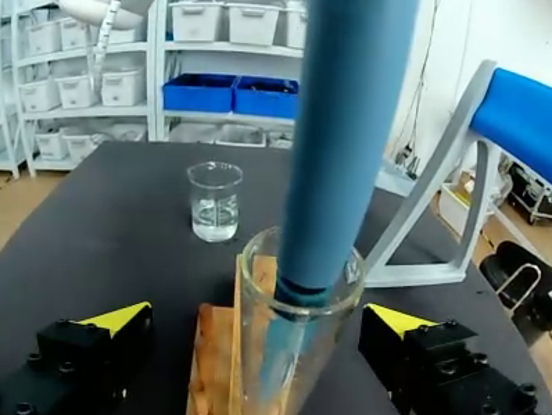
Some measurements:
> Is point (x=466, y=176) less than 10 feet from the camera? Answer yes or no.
yes
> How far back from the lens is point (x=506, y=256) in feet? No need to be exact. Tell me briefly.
Around 3 feet.
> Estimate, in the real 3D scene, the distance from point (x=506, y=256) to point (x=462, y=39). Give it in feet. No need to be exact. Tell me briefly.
The distance is about 7 feet.
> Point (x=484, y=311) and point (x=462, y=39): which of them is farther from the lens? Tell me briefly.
Farther: point (x=462, y=39)
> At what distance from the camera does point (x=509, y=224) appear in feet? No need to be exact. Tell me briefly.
Depth: 6 feet.
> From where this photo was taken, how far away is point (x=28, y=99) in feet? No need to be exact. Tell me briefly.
Maybe 5 feet.
